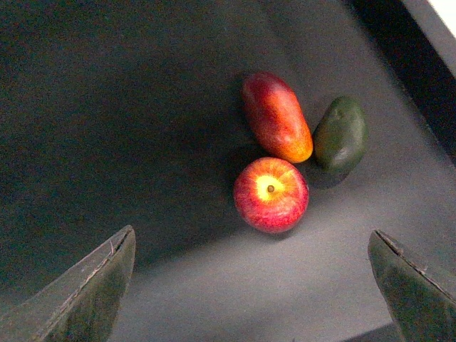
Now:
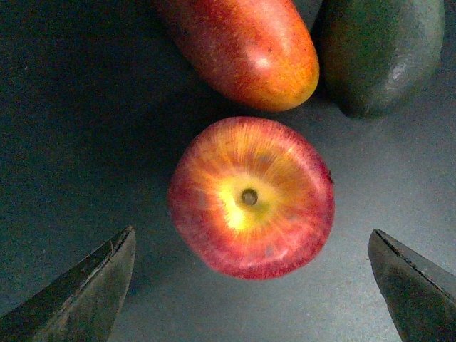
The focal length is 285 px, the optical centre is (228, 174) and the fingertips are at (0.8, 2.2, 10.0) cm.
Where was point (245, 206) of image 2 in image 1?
[268, 192]
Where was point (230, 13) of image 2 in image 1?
[277, 116]
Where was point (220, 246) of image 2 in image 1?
[254, 204]
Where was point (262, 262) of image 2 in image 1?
[271, 215]
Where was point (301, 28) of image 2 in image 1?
[305, 128]
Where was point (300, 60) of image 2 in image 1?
[303, 140]
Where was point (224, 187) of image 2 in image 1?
[261, 181]
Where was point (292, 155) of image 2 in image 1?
[291, 173]
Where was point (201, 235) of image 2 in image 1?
[247, 198]
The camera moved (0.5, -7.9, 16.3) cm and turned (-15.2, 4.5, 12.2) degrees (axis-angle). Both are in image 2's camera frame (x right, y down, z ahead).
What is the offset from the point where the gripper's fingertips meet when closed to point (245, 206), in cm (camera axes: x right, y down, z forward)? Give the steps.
In image 1: (268, 192)
Lens distortion: small
With the camera's turn undone = (268, 192) rotated by (15.2, -4.5, -12.2) degrees = (241, 110)
Disparity in y = 110 − 206 = -96 px
Pixels from centre = 110 − 174 = -64 px
Depth = (focal length × move down − pixels from centre × move ahead) / disparity = (285 × (-7.9) − (-64) × 16.3) / (-96) = (-2251.5 − (-1043.2)) / (-96) = -1208.3 / (-96) = 12.6 cm
Right of the camera = (x − centre x) × depth / focal length = (245 − 228) × 12.6 / 285 = 0.8 cm
Down from the camera = (y − centre y) × depth / focal length = (206 − 174) × 12.6 / 285 = 1.4 cm
From the fingertips = (right, down, depth) − fingertips = (0.8, 1.4, 12.6) − (0.8, 2.2, 10.0) = (0.0, -0.8, 2.6) cm
Between the fingers? no
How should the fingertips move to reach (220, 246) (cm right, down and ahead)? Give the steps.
In image 1: (254, 204)
Lens distortion: small
With the camera's turn undone = (254, 204) rotated by (15.2, -4.5, -12.2) degrees = (229, 125)
Disparity in y = 125 − 246 = -121 px
Pixels from centre = 125 − 174 = -49 px
Depth = (focal length × move down − pixels from centre × move ahead) / disparity = (285 × (-7.9) − (-49) × 16.3) / (-121) = (-2251.5 − (-798.7)) / (-121) = -1452.8 / (-121) = 12.0 cm
Right of the camera = (x − centre x) × depth / focal length = (220 − 228) × 12.0 / 285 = -0.3 cm
Down from the camera = (y − centre y) × depth / focal length = (246 − 174) × 12.0 / 285 = 3.0 cm
From the fingertips = (right, down, depth) − fingertips = (-0.3, 3.0, 12.0) − (0.8, 2.2, 10.0) = (-1.1, 0.8, 2.0) cm
Between the fingers? maybe
